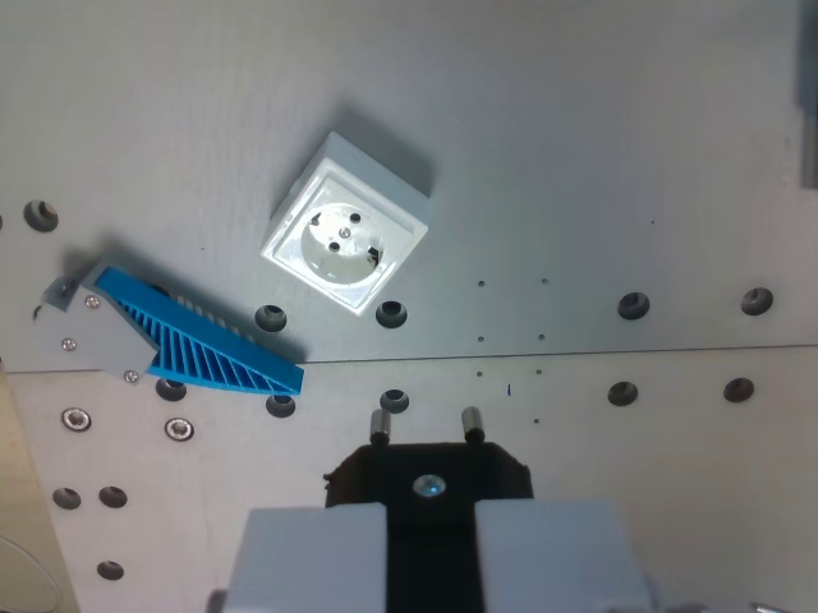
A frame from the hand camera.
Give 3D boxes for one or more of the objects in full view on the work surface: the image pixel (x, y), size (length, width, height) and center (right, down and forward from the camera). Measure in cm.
1. white power socket: [344, 227]; [6.0, 6.0, 5.0]; [-3.1, -4.4, 39.9] cm

